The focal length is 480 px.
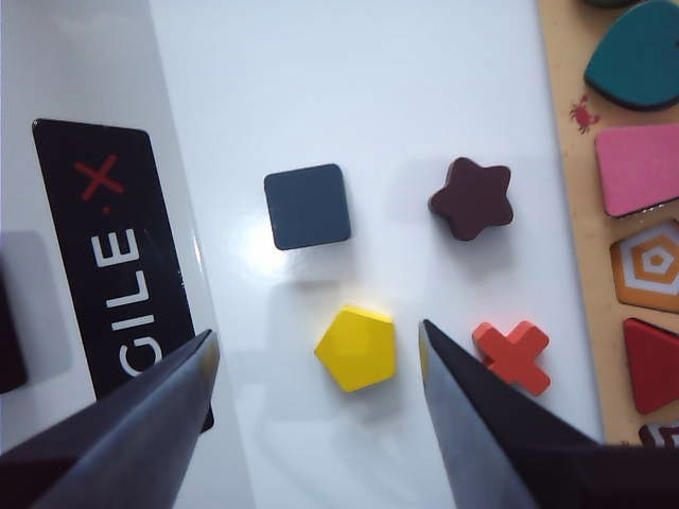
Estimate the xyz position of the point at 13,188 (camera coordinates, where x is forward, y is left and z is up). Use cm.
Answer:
(25.5, 17.6, 3.5)

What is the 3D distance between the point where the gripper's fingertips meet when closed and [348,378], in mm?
68

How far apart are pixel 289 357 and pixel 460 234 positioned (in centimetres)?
9.1

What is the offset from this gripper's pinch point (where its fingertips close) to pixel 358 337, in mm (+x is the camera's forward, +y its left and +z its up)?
(61, -13, -10)

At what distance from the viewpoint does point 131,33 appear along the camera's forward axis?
0.815ft

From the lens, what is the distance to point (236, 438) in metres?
0.217

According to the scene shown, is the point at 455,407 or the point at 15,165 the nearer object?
the point at 455,407

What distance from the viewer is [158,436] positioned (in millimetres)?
104

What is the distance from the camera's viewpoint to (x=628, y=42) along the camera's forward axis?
173 millimetres

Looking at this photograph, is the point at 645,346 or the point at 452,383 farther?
the point at 645,346

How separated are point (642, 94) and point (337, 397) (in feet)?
0.544

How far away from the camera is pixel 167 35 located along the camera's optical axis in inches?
8.50

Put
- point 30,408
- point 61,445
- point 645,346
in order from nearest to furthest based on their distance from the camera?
point 61,445, point 645,346, point 30,408

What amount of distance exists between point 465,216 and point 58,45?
0.745 feet

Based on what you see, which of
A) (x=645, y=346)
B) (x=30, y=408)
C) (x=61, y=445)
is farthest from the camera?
(x=30, y=408)

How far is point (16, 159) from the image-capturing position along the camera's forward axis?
0.836 feet

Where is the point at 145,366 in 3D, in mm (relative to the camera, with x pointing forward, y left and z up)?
(250, 103, -58)

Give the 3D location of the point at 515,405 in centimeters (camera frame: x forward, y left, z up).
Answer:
(9.2, -3.2, -2.9)

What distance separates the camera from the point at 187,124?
0.697 ft

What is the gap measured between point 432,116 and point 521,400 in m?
0.136

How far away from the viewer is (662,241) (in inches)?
7.31

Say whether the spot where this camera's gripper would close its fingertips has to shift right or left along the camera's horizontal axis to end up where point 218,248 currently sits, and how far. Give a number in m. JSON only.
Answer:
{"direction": "left", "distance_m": 0.049}

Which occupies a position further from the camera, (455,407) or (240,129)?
(240,129)

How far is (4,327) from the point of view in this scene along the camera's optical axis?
25.0 centimetres

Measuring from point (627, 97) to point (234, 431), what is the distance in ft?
0.682

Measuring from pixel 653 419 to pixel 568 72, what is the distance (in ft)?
0.464

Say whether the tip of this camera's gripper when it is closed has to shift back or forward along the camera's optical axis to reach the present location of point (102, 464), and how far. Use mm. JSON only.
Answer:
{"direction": "back", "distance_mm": 52}
